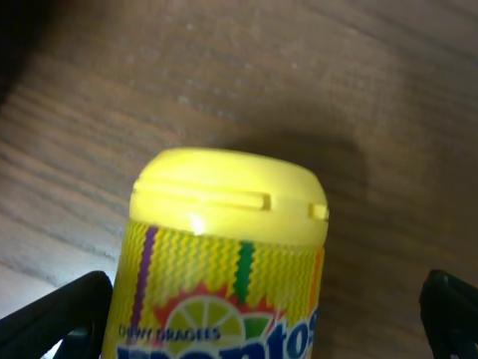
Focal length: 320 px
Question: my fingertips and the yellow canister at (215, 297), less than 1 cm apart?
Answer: No.

